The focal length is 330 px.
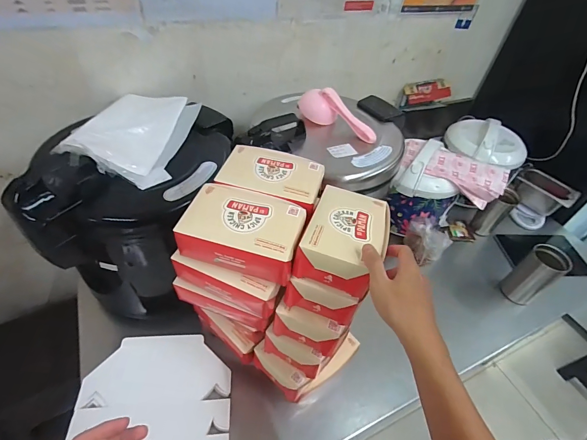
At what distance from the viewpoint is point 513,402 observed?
1.49m

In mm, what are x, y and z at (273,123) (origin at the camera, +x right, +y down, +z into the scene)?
(-41, -203, 692)

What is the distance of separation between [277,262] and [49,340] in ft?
3.14

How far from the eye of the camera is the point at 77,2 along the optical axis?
62.9 cm

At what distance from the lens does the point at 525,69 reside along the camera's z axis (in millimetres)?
1132

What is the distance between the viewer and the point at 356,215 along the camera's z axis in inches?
20.75

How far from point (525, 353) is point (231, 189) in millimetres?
1897

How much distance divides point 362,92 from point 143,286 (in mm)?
856

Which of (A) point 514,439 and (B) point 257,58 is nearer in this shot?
(B) point 257,58

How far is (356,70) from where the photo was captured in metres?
1.01

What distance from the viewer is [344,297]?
493mm

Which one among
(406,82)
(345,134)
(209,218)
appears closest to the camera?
(209,218)

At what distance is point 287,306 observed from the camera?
54.2 centimetres

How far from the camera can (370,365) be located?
73.2 centimetres

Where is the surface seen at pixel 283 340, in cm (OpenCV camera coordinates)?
(-1.7, 21.4, 58.4)

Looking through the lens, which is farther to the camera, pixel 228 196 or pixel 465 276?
pixel 465 276

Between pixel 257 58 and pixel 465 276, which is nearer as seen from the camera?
pixel 257 58

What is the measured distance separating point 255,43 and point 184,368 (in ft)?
2.65

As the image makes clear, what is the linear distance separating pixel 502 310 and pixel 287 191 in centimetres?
78.4

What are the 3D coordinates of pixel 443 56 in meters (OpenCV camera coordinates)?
(0.511, -0.558, 1.116)

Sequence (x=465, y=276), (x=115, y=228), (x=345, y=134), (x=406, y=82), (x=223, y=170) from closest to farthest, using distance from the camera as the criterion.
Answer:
(x=223, y=170), (x=115, y=228), (x=345, y=134), (x=465, y=276), (x=406, y=82)

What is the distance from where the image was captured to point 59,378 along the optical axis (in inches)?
38.60

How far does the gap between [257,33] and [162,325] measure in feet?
2.45
